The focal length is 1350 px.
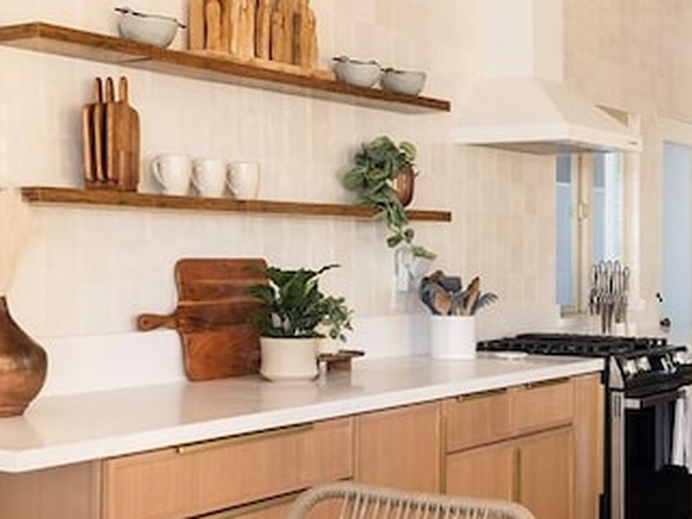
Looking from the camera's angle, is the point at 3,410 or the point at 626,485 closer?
the point at 3,410

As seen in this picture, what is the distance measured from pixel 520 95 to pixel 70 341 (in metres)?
2.30

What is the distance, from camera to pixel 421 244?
199 inches

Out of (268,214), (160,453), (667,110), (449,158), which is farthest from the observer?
(667,110)

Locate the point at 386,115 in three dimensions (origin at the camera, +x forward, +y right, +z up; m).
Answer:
(4.85, 0.15, 0.52)

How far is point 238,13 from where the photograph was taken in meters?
4.00

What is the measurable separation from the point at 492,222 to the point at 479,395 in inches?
57.1

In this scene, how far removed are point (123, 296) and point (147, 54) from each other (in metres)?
0.67

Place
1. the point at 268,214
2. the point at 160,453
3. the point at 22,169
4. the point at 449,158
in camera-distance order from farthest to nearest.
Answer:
the point at 449,158, the point at 268,214, the point at 22,169, the point at 160,453

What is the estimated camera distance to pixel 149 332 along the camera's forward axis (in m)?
3.84

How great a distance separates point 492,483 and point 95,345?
1.36 m

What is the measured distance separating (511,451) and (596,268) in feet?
7.17

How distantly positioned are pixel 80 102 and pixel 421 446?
1350 millimetres

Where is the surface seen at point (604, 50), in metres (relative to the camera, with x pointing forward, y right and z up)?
(6.41, 1.23, 1.00)

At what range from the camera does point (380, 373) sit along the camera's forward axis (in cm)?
428

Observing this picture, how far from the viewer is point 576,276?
20.6 feet

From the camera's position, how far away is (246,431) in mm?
3191

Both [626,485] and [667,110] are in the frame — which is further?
[667,110]

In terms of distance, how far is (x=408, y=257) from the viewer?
16.2 ft

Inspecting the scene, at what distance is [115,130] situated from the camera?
3.58 meters

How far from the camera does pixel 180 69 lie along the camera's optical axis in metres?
3.81

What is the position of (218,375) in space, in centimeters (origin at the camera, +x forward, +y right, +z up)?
(399, -37, -34)

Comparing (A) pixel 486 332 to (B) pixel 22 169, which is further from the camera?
(A) pixel 486 332
